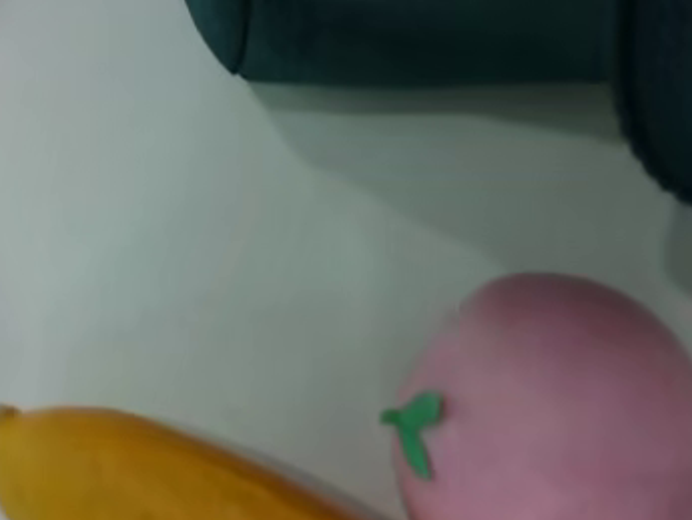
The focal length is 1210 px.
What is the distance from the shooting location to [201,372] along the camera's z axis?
10.87 inches

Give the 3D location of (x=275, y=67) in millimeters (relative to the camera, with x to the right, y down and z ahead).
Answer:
(-15, -42, 266)

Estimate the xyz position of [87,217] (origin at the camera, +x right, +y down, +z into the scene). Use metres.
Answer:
(-0.063, -0.010, 0.296)

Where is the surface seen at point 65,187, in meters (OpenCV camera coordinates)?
(-0.069, -0.018, 0.301)

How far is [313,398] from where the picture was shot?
0.270 metres

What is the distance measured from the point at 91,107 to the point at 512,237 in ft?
0.367

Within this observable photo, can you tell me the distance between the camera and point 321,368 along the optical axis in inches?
10.76

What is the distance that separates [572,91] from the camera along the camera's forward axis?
0.298 meters

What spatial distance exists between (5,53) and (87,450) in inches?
5.04

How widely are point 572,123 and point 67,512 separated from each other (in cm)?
14.9

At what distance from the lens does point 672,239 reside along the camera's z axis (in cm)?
28.1

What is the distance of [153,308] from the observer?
0.284 meters

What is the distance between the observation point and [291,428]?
268 millimetres

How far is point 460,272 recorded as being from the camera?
0.281 meters

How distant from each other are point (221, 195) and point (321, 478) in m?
0.076

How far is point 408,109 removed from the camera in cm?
30.1

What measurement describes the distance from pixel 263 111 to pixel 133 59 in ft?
0.127

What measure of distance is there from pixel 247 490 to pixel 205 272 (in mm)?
70
